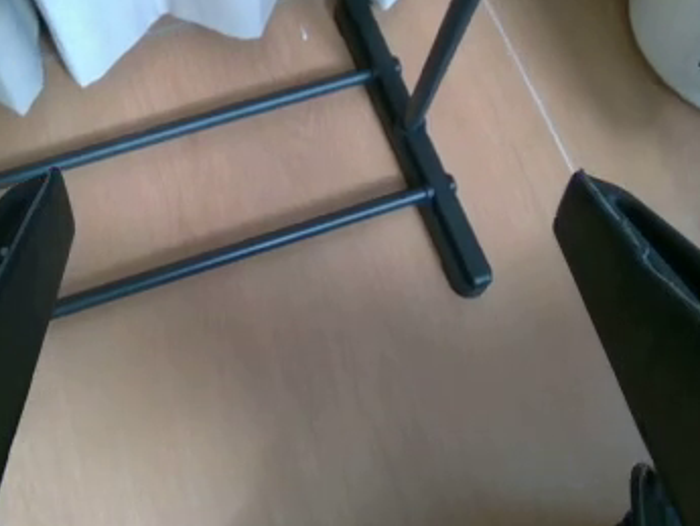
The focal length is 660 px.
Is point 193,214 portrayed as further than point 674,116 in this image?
No

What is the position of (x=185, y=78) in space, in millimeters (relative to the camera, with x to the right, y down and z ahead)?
(-204, -229, 797)

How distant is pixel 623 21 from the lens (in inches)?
35.78

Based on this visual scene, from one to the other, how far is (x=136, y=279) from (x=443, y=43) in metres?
0.396

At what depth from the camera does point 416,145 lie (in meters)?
0.778

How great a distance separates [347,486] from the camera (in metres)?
0.692

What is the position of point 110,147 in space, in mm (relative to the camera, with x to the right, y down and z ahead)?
(-278, -134, 740)

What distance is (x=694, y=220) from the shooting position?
83.2 cm

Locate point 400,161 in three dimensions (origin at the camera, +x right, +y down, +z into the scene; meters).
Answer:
(0.058, -0.121, 0.799)

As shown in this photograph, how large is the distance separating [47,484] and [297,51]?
57.5 centimetres

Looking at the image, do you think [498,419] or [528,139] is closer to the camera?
[498,419]

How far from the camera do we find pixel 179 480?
671mm

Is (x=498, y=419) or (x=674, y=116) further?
(x=674, y=116)

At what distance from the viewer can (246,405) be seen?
0.701m

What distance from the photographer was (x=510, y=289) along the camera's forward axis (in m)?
0.777

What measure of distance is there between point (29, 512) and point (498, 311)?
1.751ft

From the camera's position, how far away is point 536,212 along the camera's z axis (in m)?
0.811

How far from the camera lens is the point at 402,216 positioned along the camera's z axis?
0.786 meters

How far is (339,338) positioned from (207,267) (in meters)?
0.163

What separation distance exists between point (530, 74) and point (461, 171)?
17.1 cm

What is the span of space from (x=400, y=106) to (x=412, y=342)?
27.5 centimetres
